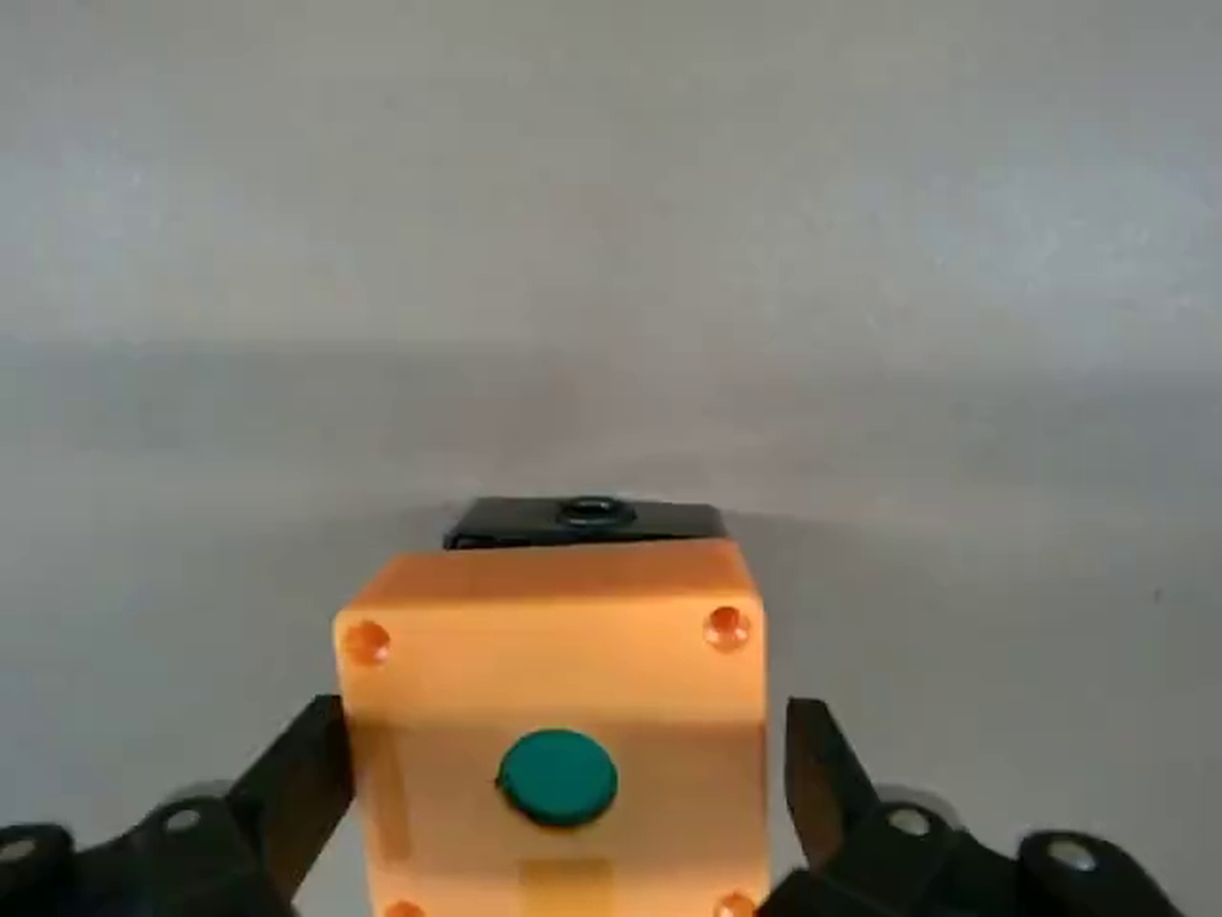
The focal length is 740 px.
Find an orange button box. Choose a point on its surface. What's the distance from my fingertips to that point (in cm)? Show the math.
Where the fingertips would meet: at (575, 709), depth ≈ 15.6 cm
Orange button box: at (556, 736), depth ≈ 13.1 cm
Ahead = object depth − fingertip depth = 13.1 − 15.6 = -2.5 cm
Right of the fingertips ≈ -0.2 cm
Down from the fingertips ≈ -0.3 cm
Straight-line distance = √(ahead² + right² + down²) = √((-2.5)² + (-0.2)² + (-0.3)²) = 2.5 cm
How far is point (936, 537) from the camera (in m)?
0.21
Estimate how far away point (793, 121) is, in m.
0.19
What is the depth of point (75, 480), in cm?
20.9
